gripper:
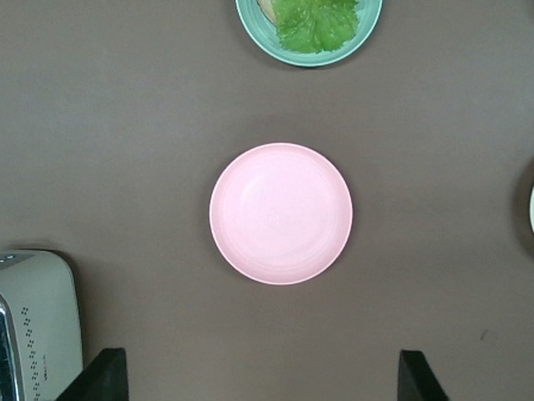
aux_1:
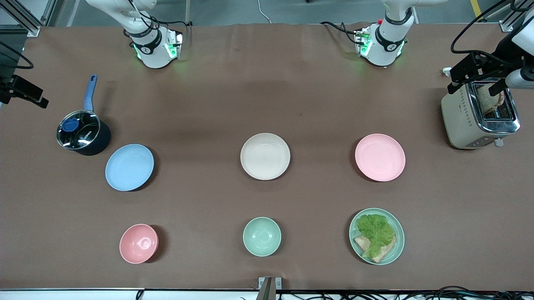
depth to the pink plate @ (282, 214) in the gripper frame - 65.8 centimetres
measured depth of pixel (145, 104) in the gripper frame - 65.2 centimetres
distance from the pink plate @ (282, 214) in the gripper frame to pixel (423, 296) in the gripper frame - 24.3 centimetres
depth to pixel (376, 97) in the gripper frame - 64.4 centimetres
